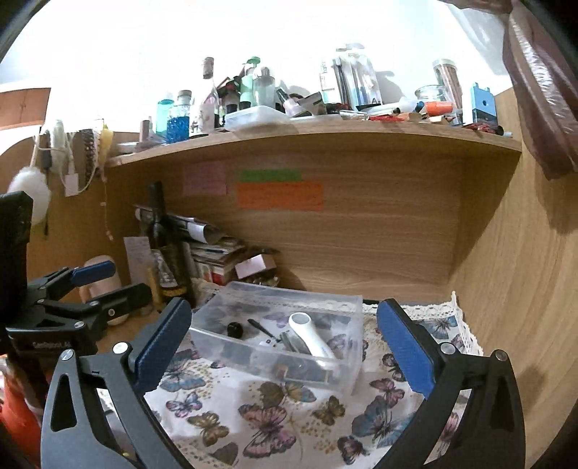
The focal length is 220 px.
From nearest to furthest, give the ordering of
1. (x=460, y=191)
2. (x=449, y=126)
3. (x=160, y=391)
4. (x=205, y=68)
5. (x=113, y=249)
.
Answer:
(x=449, y=126), (x=160, y=391), (x=205, y=68), (x=460, y=191), (x=113, y=249)

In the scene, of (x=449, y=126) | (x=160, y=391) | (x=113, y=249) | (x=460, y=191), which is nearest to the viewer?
(x=449, y=126)

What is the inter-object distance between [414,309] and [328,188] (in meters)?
0.320

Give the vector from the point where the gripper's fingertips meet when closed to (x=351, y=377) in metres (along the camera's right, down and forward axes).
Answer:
(0.085, 0.139, 0.105)

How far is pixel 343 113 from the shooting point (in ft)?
0.758

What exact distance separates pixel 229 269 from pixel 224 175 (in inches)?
9.11

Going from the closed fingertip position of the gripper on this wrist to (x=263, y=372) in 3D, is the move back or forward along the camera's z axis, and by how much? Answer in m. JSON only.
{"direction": "forward", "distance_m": 0.151}

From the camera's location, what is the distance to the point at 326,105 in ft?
0.781

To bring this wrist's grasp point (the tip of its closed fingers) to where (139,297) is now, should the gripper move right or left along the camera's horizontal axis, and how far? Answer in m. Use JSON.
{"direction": "left", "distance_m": 0.106}

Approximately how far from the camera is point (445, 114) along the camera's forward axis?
0.657 ft

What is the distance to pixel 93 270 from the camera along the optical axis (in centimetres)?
17.2

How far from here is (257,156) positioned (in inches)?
19.07

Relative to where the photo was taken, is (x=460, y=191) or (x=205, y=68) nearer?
(x=205, y=68)

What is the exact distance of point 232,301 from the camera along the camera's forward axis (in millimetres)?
470

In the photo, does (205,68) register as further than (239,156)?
No

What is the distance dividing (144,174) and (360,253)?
590 millimetres

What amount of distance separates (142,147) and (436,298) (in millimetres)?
739

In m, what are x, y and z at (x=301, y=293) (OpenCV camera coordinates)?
(0.033, 0.100, 0.400)

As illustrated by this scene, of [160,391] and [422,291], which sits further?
[422,291]

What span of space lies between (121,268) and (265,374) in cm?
43.0

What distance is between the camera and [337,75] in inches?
13.57

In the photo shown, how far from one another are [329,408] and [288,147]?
424 millimetres

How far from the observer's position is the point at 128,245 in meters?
0.457

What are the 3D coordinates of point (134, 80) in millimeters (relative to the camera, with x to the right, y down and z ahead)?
(-591, -633, 565)

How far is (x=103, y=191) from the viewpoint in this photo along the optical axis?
38.5 cm

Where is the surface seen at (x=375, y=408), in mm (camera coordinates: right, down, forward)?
(122, 225, 213)

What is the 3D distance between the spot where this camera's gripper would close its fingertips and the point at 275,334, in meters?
0.294
